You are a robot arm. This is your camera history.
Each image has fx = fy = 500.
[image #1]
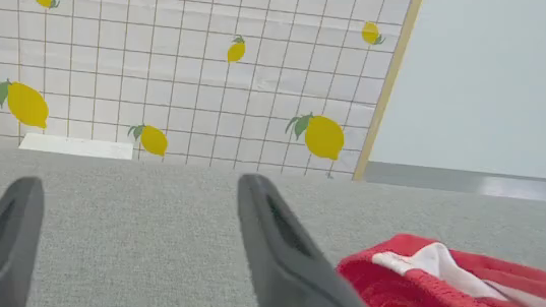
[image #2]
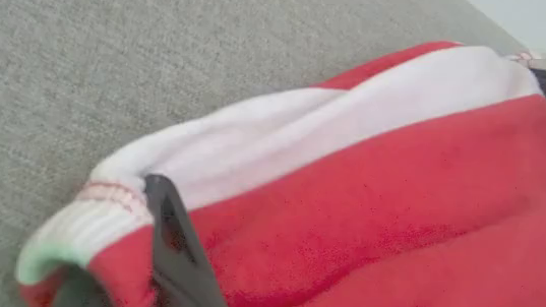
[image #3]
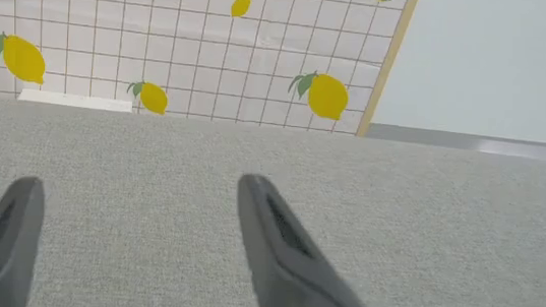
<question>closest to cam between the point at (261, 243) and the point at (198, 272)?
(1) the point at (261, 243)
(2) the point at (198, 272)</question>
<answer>(1)</answer>
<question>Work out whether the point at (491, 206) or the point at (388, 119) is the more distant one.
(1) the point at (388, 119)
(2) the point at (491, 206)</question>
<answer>(1)</answer>
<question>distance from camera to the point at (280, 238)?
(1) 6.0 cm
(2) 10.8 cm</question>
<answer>(2)</answer>
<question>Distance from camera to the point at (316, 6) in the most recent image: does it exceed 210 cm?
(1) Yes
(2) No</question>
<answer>(2)</answer>
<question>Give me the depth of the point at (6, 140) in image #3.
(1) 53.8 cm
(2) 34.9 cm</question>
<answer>(2)</answer>
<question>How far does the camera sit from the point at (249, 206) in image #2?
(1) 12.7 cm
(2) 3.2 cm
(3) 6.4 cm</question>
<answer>(1)</answer>
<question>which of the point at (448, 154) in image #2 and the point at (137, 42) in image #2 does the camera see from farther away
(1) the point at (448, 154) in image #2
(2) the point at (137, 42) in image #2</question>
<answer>(1)</answer>
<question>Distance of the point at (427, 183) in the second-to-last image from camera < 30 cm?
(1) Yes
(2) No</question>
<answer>(1)</answer>
